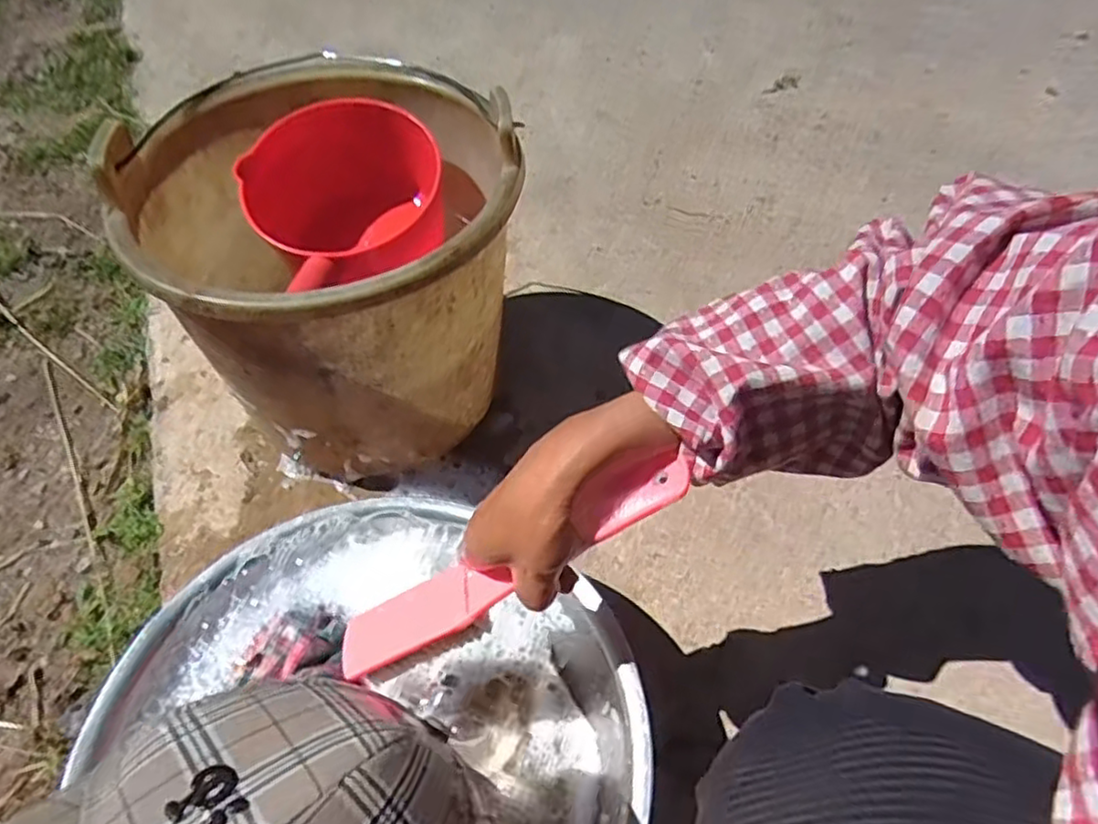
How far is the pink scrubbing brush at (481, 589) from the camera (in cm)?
40.5
